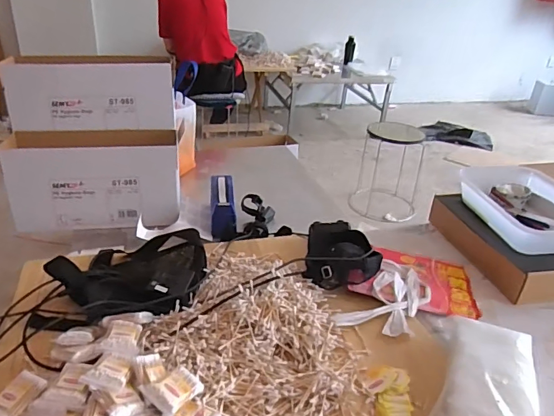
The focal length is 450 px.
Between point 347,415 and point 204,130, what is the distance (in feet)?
7.835

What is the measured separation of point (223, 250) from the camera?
105.2 centimetres

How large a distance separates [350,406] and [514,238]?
55.9cm

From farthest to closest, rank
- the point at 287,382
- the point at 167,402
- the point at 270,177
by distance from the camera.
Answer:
the point at 270,177 > the point at 287,382 > the point at 167,402

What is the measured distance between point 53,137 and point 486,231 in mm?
1146

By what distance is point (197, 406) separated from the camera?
66.9 cm

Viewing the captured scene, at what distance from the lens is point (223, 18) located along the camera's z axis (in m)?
2.155

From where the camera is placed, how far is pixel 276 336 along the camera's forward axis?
80.1 centimetres

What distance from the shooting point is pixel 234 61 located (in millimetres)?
2241

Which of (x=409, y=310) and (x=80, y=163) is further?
(x=80, y=163)

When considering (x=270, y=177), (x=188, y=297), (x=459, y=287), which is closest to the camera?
(x=188, y=297)

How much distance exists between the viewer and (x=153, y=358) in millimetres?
707

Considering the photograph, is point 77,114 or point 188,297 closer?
point 188,297

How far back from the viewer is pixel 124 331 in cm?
73.8

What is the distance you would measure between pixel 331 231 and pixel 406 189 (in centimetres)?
139.4

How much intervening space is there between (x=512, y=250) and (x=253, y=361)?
2.150 feet

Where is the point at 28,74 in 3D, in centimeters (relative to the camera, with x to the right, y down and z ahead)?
(-63.8, -34.1, 110.6)

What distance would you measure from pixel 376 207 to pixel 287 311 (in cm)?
147.5

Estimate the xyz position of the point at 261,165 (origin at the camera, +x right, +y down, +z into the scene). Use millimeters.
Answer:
(-58, -154, 1615)

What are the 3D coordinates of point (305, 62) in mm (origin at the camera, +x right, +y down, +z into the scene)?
(180, -917, 2793)

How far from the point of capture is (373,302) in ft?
3.118

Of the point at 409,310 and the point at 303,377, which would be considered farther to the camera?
the point at 409,310

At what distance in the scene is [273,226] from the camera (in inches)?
50.53
